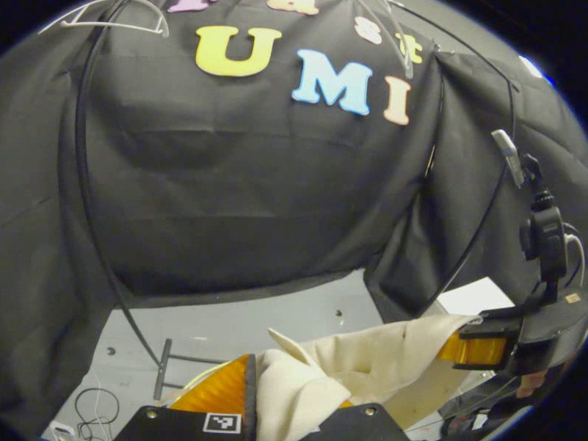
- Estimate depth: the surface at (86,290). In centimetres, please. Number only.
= 68.3
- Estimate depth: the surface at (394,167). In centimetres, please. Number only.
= 110.7
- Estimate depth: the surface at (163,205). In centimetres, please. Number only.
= 79.3
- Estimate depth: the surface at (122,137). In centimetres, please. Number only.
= 64.6
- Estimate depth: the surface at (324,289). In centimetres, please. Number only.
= 118.7
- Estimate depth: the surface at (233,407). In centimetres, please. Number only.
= 7.0
